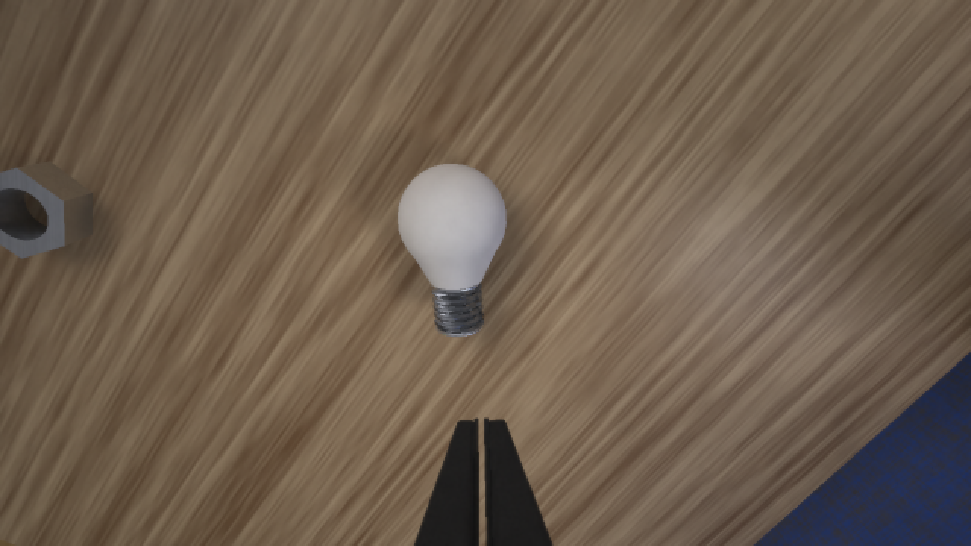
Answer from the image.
TCP lateral offset to the nut - left by 19.4 cm
the surface at <232, 52> offset from fingertips - left by 11.3 cm, up by 6.3 cm, forward by 18.6 cm
the bulb left-right relation to gripper - left
